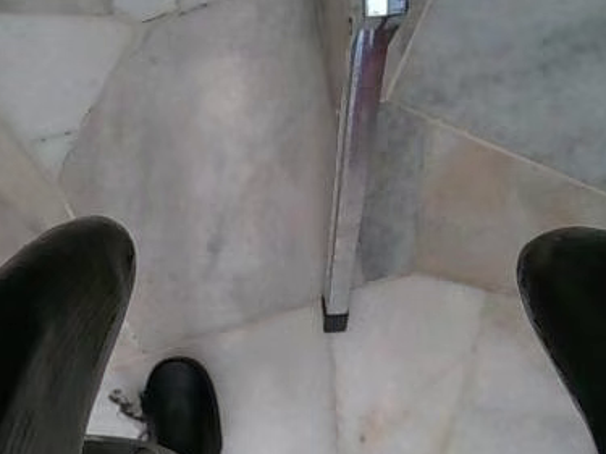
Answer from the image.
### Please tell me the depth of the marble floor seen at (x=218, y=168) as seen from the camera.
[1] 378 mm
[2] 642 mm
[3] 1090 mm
2

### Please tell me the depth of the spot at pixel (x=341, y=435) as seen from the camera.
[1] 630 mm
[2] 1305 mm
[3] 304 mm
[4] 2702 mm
1

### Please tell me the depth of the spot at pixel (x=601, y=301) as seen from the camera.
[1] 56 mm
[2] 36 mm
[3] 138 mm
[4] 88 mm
4

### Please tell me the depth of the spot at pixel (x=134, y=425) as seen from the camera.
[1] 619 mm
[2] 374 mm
1

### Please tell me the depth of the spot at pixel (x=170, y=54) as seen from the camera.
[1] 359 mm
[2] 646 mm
2

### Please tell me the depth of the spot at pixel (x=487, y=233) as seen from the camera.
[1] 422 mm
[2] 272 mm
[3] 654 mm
3

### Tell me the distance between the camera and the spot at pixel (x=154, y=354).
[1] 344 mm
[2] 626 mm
2

